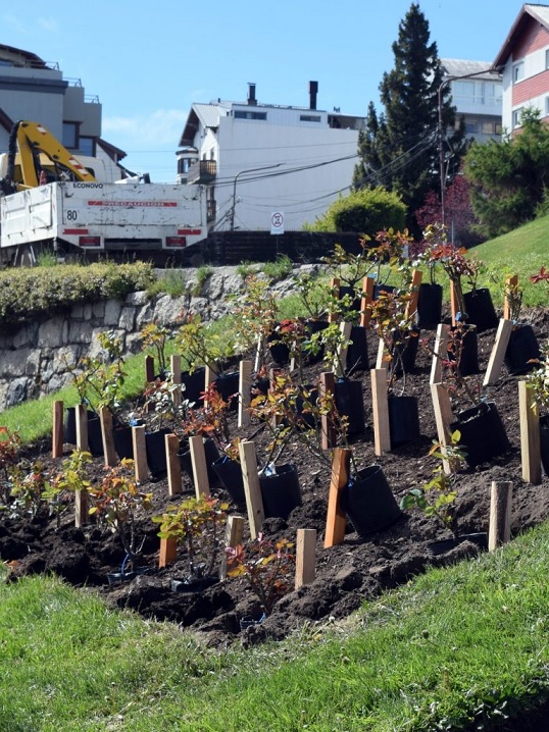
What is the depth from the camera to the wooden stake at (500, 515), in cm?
519.9
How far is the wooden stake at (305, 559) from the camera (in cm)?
532.0
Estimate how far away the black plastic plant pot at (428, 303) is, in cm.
961.7
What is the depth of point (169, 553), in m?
6.289
